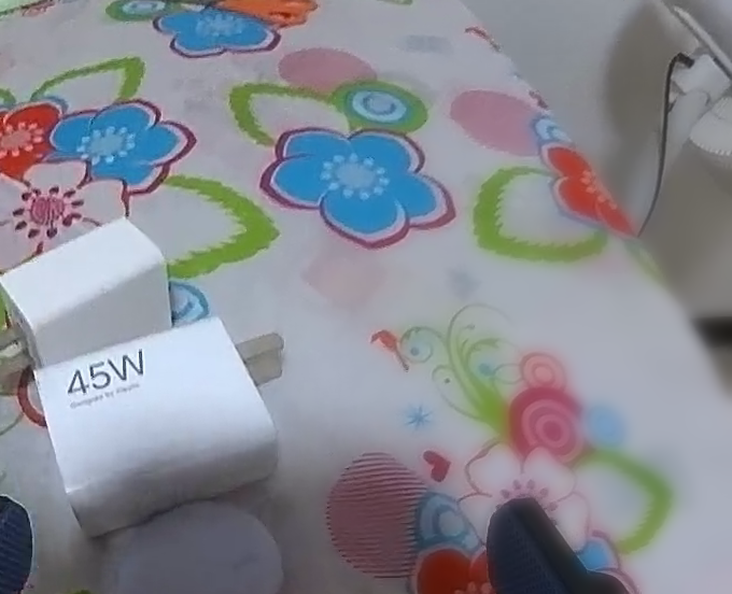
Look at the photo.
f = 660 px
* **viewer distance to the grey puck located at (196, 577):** 5.8 inches
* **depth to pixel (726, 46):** 21.4 inches
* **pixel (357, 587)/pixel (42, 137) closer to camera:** Pixel (357, 587)
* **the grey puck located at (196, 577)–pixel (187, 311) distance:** 3.7 inches
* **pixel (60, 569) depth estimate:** 6.0 inches
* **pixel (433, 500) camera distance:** 7.1 inches
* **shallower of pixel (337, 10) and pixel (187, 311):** Pixel (187, 311)
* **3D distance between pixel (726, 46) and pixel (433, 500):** 22.8 inches
